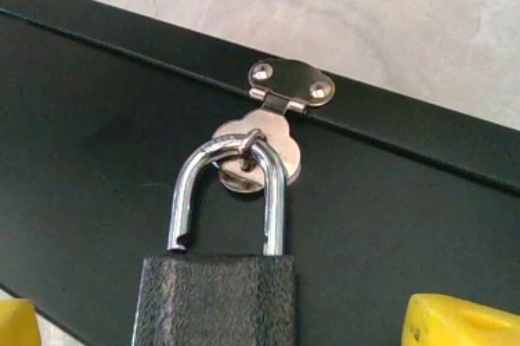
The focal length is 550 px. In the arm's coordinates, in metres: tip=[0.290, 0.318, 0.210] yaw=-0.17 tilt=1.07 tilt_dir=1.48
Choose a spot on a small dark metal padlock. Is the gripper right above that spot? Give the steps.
Small dark metal padlock: at (215, 324)
Spot straight below the gripper: (226, 340)
Gap right in the picture ≈ -0.002 m
Gap up in the picture ≈ 0.003 m
Picture right, in the arm's axes = (cos(yaw), sin(yaw)) = (cos(-0.17), sin(-0.17)) = (0.986, -0.169)
Picture up, in the arm's axes = (-sin(yaw), cos(yaw)) = (0.169, 0.986)
Move = gap right × picture right + gap up × picture up = -0.002 × (0.986, -0.169) + 0.003 × (0.169, 0.986) = (-0.001, 0.003) m
New position = tip + move = (0.290, 0.318) + (-0.001, 0.003) = (0.289, 0.321) m
Length of the move = √((-0.001)² + 0.003²) = 0.003 m
Lined up (within 0.02 m)? 0.003 < 0.02, so yes
